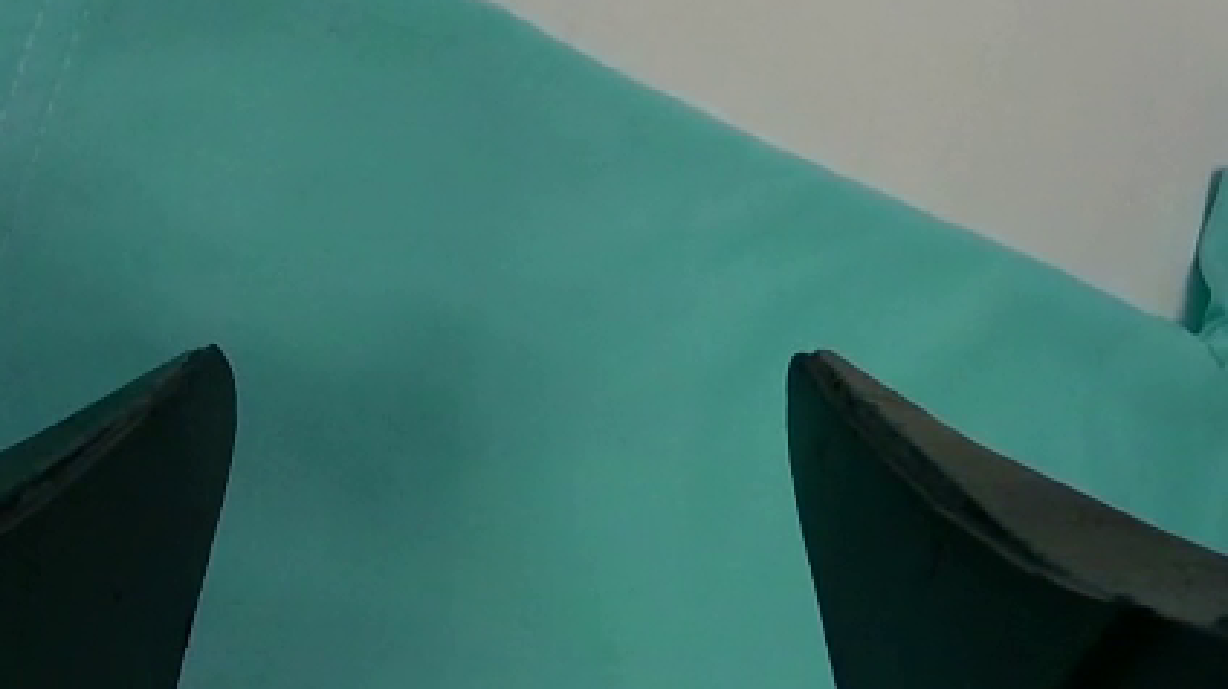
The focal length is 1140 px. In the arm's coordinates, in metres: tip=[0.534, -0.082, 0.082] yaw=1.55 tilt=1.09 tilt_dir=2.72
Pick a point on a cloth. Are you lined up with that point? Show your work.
Cloth: pixel (508, 670)
Spot straight below the gripper: (312, 357)
Gap right in the image ~ 0.044 m
Gap up in the image ~ -0.062 m
Image right, in the arm's axes = (cos(yaw), sin(yaw)) = (cos(1.55), sin(1.55)) = (0.021, 1.000)
Image up, in the arm's axes = (-sin(yaw), cos(yaw)) = (-1.000, 0.021)
Move = gap right * image right + gap up * image up = 0.044 * (0.021, 1.000) + (-0.062) * (-1.000, 0.021) = (0.063, 0.043) m
New position = tip + move = (0.534, -0.082) + (0.063, 0.043) = (0.597, -0.039) m
Length of the move = sqrt(0.063**2 + 0.043**2) = 0.076 m
Lined up (within 0.02 m)? 0.076 >= 0.02, so no
